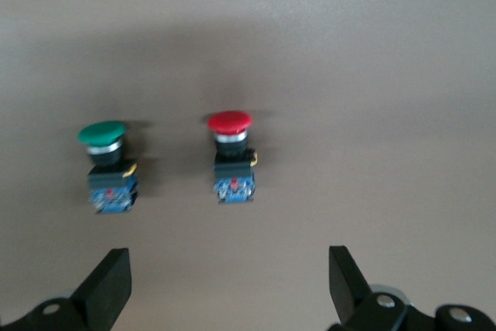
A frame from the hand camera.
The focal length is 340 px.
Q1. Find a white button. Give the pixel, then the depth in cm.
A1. Not found

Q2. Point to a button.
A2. [231, 148]

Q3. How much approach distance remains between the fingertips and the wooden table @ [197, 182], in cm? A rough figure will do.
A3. No wooden table visible

